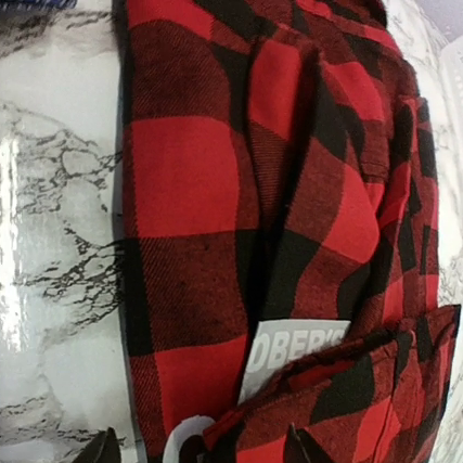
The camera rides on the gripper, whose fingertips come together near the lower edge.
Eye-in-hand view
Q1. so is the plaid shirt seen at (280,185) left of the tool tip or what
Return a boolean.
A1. False

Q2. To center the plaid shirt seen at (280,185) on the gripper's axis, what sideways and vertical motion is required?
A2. Aligning the claw with the plaid shirt seen at (280,185) in the gripper's frame takes 2.9 cm right and 5.7 cm up.

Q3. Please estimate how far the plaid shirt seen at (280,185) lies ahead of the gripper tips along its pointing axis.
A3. Moving straight along its axis, the tool tip reaches the level of the plaid shirt seen at (280,185) after 6.9 cm.

